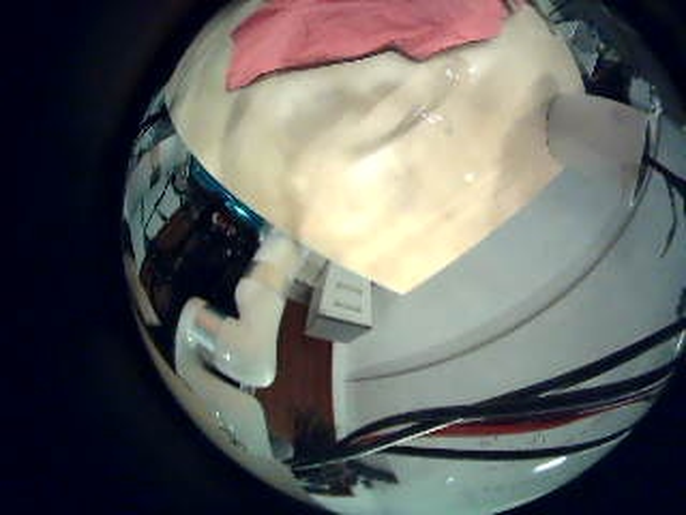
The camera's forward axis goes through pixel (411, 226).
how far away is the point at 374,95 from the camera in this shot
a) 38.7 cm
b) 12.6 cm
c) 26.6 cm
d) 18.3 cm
d) 18.3 cm
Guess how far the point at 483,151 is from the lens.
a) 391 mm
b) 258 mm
b) 258 mm
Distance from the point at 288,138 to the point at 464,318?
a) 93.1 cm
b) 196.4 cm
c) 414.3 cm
a) 93.1 cm
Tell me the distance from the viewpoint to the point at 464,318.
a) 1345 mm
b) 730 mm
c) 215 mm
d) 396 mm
b) 730 mm
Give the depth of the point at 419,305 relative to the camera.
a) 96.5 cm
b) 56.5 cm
a) 96.5 cm
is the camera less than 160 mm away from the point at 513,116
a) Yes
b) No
b) No
